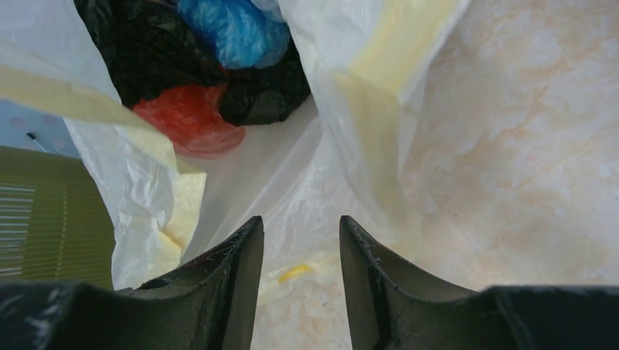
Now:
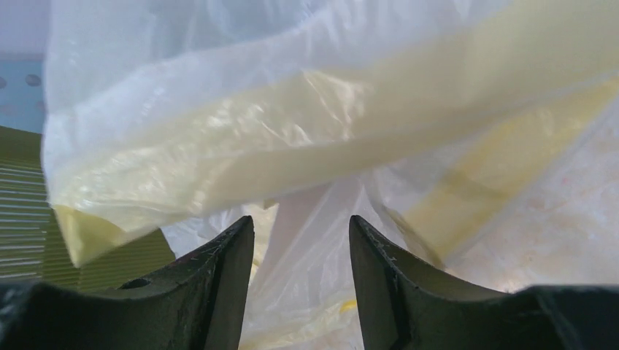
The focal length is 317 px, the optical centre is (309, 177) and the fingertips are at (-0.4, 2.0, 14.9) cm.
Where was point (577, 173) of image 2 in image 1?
[540, 150]
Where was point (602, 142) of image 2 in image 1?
[557, 118]
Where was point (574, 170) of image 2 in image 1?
[536, 148]
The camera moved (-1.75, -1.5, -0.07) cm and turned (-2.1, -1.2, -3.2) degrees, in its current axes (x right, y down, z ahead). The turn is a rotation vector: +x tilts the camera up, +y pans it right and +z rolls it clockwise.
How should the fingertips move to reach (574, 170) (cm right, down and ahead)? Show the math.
Match in image 1: (536, 148)
Lens distortion: small
With the camera's turn undone = (536, 148) rotated by (2.1, 1.2, 3.2) degrees = (549, 149)
Disparity in x = 549 - 574 = -25 px
Pixels from centre = 549 - 309 = 240 px
Depth = (focal length × move right - pixels from centre × move ahead) / disparity = (317 × (-1.75) - 240 × (-0.07)) / (-25) = (-554.75 - (-16.8)) / (-25) = -537.95 / (-25) = 21.5 cm
Right of the camera ≈ 18.2 cm
Down from the camera ≈ -0.4 cm
From the fingertips = (right, down, depth) - fingertips = (18.2, -0.4, 21.5) - (-0.4, 2.0, 14.9) = (18.6, -2.4, 6.6) cm
Would the fingertips close on that exact spot? no
